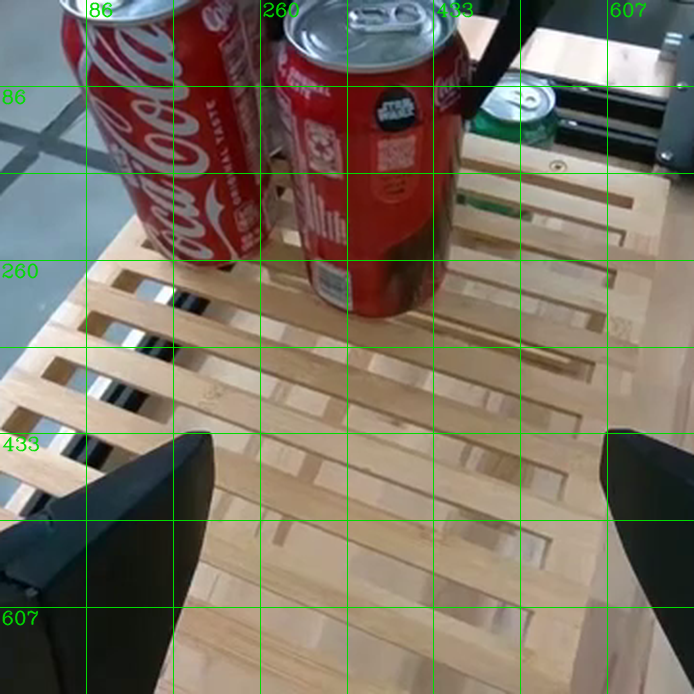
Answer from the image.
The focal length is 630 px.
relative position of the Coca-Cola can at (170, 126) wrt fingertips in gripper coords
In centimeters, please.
8.2 left, 5.5 up, 15.7 forward
